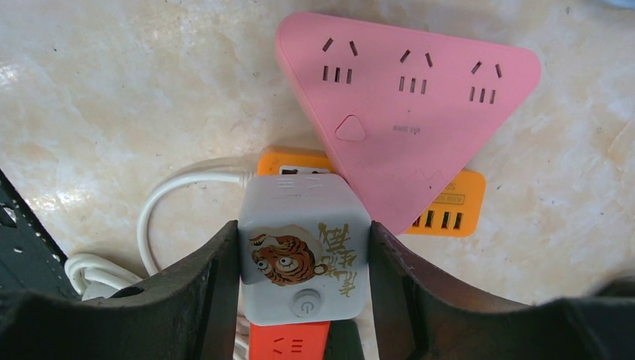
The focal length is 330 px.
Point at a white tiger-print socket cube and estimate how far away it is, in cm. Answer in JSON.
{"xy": [305, 219], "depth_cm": 13.0}
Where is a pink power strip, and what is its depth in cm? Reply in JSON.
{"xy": [409, 94], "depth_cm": 18.5}
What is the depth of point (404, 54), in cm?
18.2
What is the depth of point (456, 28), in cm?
20.7
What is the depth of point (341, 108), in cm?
17.9
